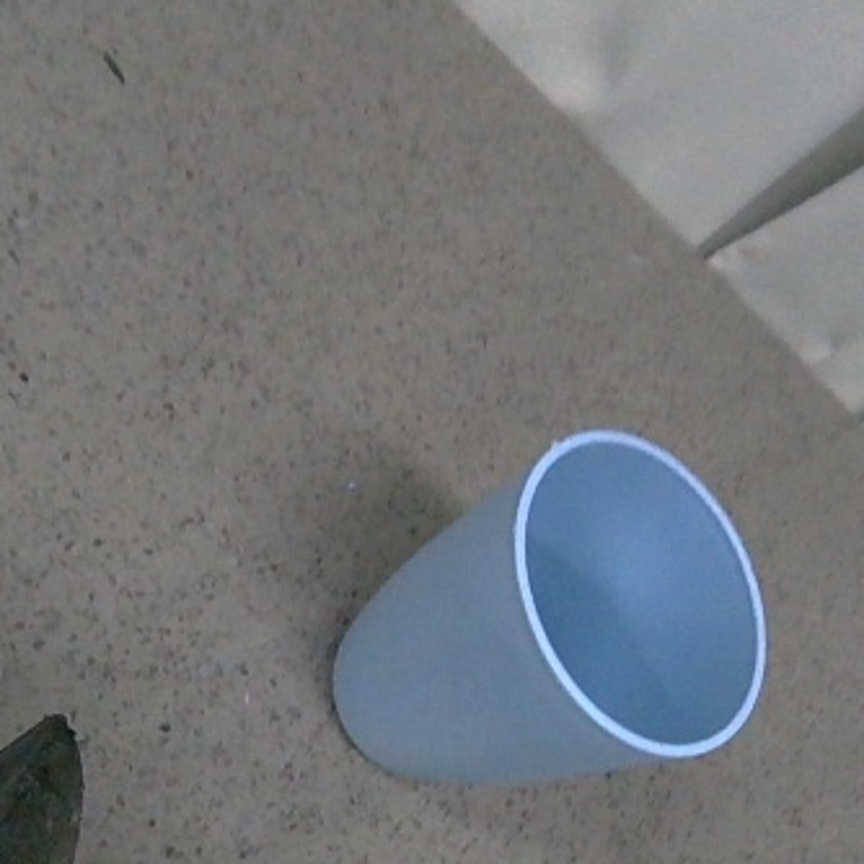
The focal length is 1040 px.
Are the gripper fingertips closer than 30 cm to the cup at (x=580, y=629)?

yes

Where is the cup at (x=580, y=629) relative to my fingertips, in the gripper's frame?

4.1 cm to the right, then 9.5 cm down, then 17.5 cm forward

